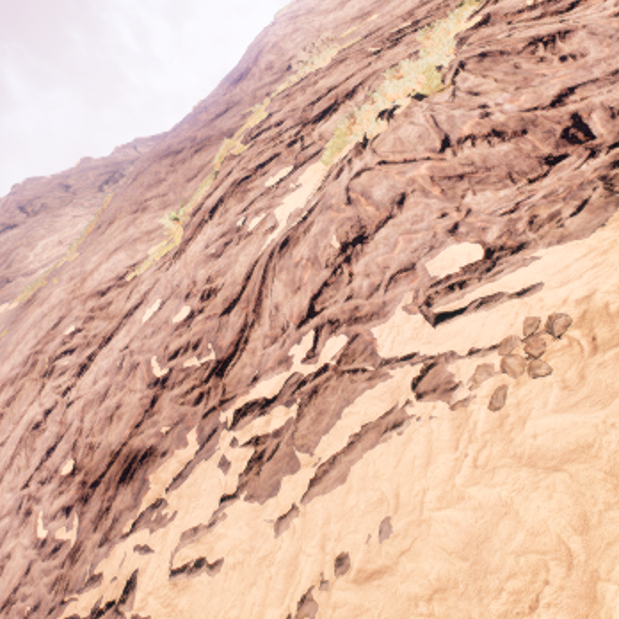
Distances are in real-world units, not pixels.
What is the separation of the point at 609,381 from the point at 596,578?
102cm

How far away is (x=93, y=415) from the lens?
903cm

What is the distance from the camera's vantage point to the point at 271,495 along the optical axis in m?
4.61

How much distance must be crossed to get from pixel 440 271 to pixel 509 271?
63 centimetres

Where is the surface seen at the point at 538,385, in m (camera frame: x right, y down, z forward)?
(1.22, 0.38, 3.40)

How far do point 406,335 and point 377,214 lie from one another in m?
1.43

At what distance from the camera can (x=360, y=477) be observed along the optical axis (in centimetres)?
398

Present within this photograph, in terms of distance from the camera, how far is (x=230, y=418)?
19.4ft

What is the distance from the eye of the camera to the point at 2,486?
1049cm

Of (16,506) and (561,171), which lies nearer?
(561,171)

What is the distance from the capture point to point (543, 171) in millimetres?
5017

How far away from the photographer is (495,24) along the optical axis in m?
6.55

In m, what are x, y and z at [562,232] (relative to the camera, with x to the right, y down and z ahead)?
(1.81, -0.60, 4.34)

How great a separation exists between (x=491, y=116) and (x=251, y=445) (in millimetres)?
3783

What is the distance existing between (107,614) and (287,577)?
2.71 meters

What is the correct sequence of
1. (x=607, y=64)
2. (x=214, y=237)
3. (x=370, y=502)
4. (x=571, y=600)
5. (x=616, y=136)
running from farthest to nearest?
(x=214, y=237) → (x=607, y=64) → (x=616, y=136) → (x=370, y=502) → (x=571, y=600)

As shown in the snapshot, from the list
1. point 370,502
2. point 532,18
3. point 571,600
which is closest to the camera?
point 571,600

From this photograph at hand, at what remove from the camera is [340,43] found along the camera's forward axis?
11.8m

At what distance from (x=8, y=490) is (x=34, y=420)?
121 centimetres

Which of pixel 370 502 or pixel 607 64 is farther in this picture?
pixel 607 64

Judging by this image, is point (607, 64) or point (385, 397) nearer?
point (385, 397)

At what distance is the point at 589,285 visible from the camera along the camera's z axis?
12.1ft

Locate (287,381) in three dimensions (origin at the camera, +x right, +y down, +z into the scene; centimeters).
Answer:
(-24, 63, 551)
